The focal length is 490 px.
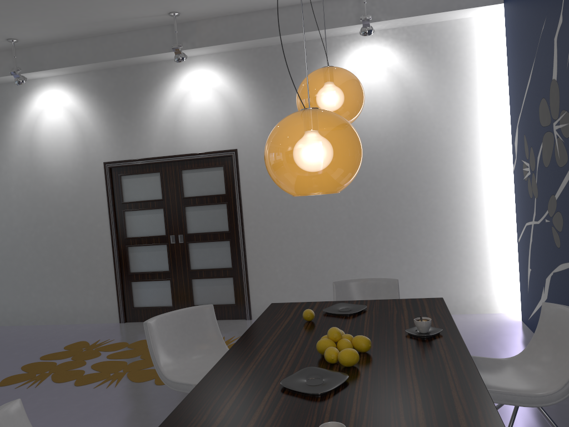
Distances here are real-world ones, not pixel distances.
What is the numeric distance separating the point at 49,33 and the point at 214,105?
1984mm

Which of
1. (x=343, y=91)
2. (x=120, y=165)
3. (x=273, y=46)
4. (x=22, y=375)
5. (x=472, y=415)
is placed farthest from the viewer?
(x=120, y=165)

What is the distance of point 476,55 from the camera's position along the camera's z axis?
207 inches

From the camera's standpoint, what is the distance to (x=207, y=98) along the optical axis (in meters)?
5.88

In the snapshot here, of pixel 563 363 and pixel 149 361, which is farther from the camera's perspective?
pixel 149 361

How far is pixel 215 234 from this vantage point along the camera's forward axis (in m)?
6.00

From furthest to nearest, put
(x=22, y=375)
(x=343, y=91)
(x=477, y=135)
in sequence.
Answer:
1. (x=477, y=135)
2. (x=22, y=375)
3. (x=343, y=91)

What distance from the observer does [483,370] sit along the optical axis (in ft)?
8.87

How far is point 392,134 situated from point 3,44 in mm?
4642

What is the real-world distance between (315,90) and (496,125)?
11.6ft

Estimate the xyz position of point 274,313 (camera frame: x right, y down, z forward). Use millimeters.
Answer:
(-64, 624, 3085)

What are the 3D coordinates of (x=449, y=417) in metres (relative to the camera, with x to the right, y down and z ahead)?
(0.53, 0.66, 1.59)

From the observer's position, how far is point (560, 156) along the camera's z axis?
11.8 ft

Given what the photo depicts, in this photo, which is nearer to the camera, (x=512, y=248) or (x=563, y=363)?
(x=563, y=363)

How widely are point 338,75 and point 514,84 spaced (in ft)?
10.0

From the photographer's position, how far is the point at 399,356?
2160 mm

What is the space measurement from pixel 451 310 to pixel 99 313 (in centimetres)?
434

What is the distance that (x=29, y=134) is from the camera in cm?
640

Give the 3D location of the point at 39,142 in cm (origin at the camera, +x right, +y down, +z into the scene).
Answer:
(-317, -92, 637)

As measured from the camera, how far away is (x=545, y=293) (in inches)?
165

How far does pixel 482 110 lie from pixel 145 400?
4.34 m

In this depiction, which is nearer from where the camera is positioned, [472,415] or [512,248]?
[472,415]

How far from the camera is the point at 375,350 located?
2262 mm
